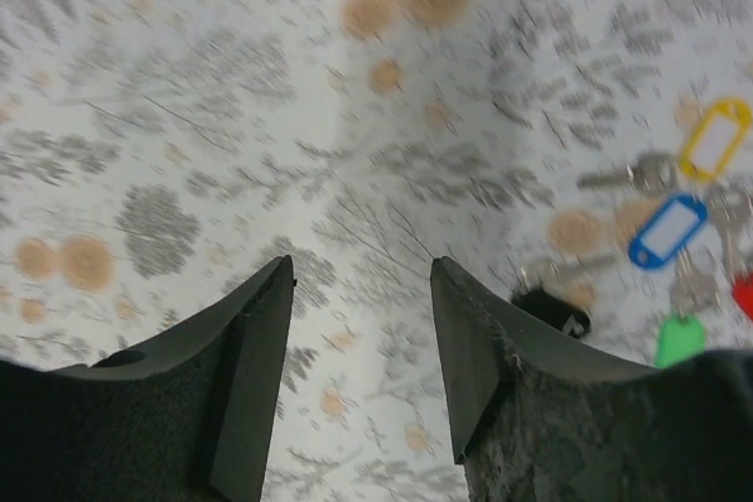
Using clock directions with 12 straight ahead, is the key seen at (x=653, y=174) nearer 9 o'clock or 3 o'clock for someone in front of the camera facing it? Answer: 9 o'clock
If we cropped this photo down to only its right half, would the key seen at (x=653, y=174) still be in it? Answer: Yes
